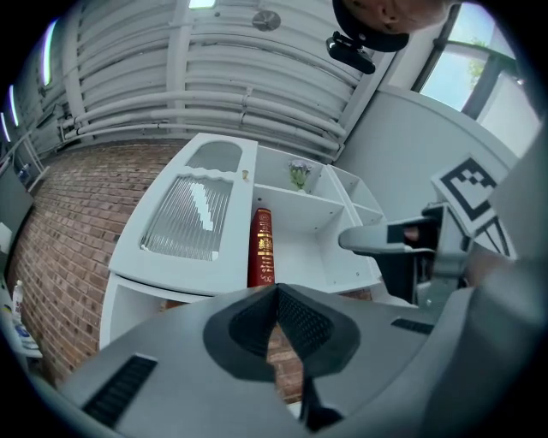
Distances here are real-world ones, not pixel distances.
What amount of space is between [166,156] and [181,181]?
913mm

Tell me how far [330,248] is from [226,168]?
53.3 centimetres

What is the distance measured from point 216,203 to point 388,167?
4.162 ft

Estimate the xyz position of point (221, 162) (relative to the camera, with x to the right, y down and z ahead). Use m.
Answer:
(-0.188, -0.205, 0.422)

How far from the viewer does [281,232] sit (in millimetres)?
608

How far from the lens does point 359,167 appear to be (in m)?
1.12

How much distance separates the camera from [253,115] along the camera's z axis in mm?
1022

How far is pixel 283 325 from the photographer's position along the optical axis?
0.09m

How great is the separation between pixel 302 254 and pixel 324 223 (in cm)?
18.2

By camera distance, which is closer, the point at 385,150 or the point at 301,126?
the point at 385,150

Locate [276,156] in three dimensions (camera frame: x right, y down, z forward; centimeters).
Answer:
(1.1, -32.8, 63.0)

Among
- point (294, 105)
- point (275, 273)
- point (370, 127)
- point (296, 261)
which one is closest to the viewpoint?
point (275, 273)

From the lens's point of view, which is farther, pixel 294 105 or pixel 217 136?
pixel 294 105

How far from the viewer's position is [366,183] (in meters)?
1.04

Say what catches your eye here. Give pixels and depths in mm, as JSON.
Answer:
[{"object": "book", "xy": [262, 249], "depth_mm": 363}]

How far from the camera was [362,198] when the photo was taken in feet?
2.32

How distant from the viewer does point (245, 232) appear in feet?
0.93

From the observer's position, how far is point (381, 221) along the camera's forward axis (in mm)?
562
